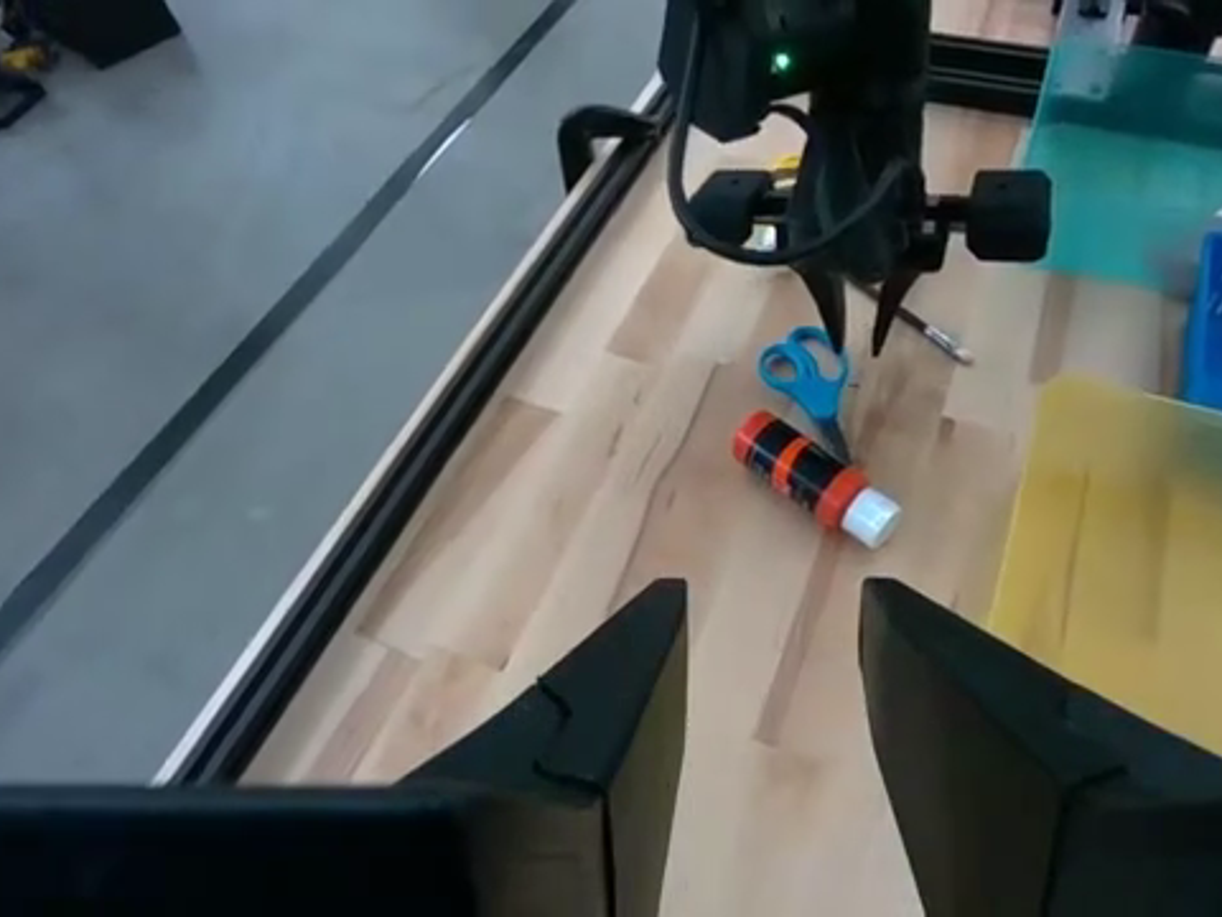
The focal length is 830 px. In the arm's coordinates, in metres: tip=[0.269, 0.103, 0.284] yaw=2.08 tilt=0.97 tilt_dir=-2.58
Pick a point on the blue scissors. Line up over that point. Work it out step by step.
Blue scissors: pixel (787, 365)
Where the gripper would land: (778, 914)
Error right in the picture ≈ 0.021 m
Error up in the picture ≈ 0.313 m
Picture right, in the arm's axes = (cos(yaw), sin(yaw)) = (cos(2.08), sin(2.08)) = (-0.487, 0.873)
Picture up, in the arm's axes = (-sin(yaw), cos(yaw)) = (-0.873, -0.487)
Move = error right · picture right + error up · picture up = 0.021 · (-0.487, 0.873) + 0.313 · (-0.873, -0.487) = (-0.283, -0.134) m
Goal = tip + move = (0.269, 0.103) + (-0.283, -0.134) = (-0.014, -0.031) m
Distance to move = √((-0.283)² + (-0.134)²) = 0.313 m
Lined up already (within 0.02 m)? 0.313 ≥ 0.02, so no
